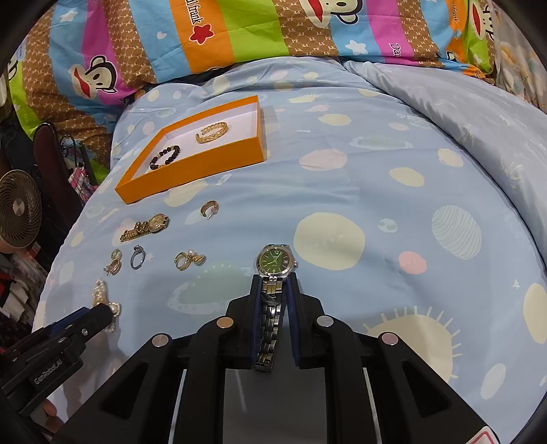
Operator: Depth estimate for the point at (358, 342), please. Roughly is fine.
Robot: 66 mm.
Operator: Depth estimate for the point at (188, 302), please. Roughly is fine.
Robot: 132 mm.
Operator: Depth estimate for the point at (205, 291), please. Roughly is fine.
Robot: 135 mm.
Operator: Depth estimate for the point at (443, 245), please. Roughly is fine.
Robot: 112 mm.
